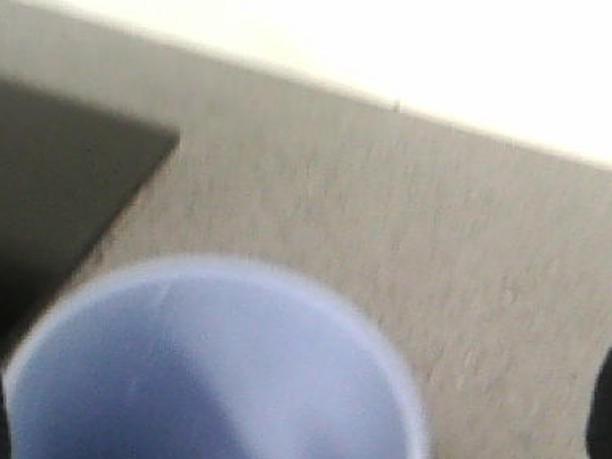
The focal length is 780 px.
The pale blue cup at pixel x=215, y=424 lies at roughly 21.4 centimeters from the camera.
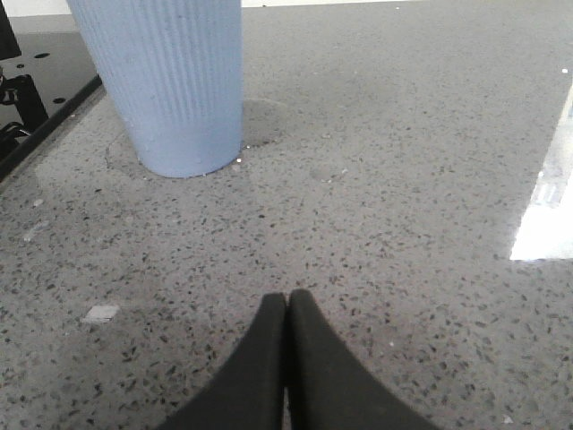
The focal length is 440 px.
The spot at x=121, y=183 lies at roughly 22.6 centimeters from the camera.
